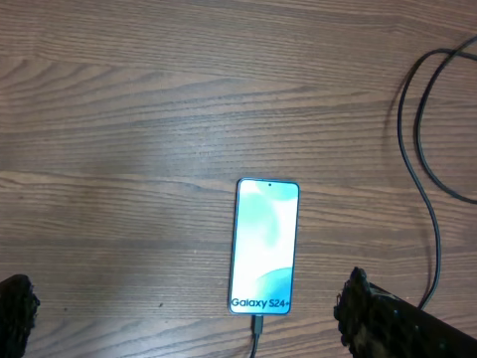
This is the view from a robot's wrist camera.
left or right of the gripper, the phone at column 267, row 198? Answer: right
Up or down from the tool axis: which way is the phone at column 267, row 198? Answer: down
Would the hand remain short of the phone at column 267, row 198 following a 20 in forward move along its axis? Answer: no
